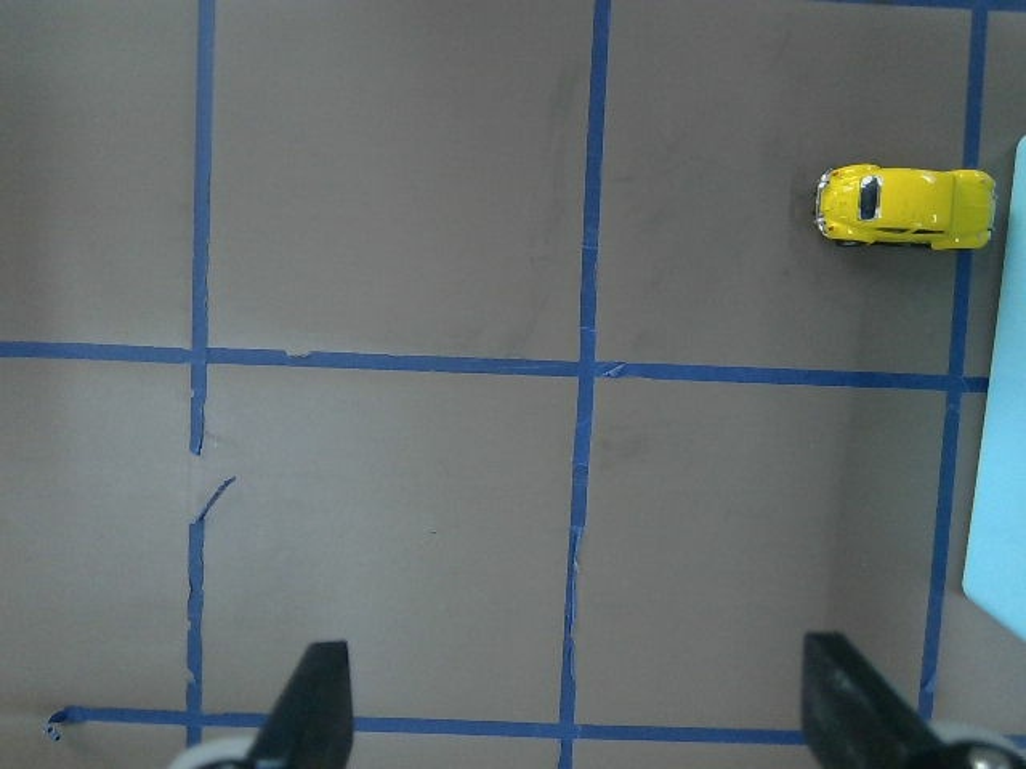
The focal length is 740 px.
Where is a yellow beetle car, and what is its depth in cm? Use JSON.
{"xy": [868, 204], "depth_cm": 43.2}
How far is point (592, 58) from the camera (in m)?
0.460
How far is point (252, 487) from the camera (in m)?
0.478
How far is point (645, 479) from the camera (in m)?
0.481
